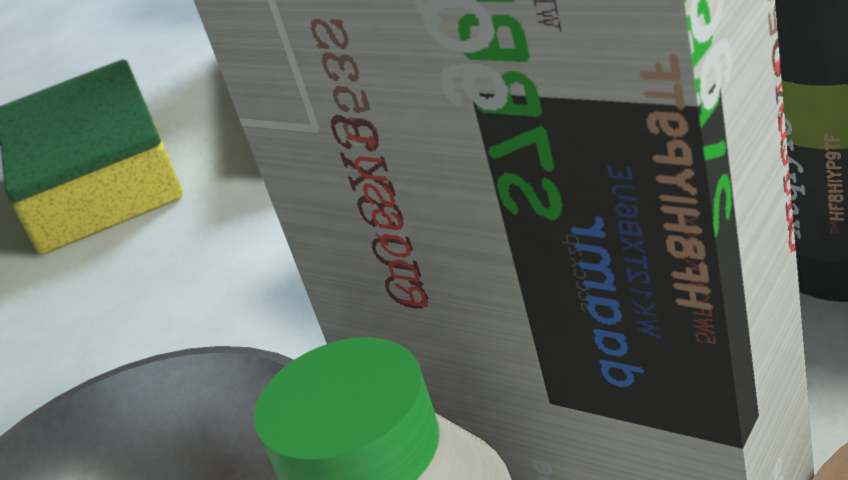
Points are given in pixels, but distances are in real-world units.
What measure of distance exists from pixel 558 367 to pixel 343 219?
54mm

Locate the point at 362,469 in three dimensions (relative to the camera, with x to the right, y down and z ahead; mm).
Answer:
(-10, 37, 183)

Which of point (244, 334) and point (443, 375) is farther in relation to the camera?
point (244, 334)

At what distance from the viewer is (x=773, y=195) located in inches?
8.20

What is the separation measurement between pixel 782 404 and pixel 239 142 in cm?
33.9

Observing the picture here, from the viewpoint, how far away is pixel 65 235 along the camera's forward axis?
0.47 metres

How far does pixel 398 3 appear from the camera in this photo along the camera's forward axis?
0.19 meters

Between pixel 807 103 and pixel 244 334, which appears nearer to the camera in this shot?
pixel 807 103

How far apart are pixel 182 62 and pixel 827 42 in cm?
41.3

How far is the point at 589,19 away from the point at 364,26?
4.5cm

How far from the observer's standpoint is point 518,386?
23.8 centimetres

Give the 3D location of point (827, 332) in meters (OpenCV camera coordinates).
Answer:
(0.116, 0.027, 0.322)

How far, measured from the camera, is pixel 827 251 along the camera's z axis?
322 millimetres

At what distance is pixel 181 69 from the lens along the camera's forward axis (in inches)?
24.11

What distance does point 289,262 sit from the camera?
424 millimetres

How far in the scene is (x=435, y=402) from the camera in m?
0.26

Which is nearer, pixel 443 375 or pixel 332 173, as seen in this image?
pixel 332 173
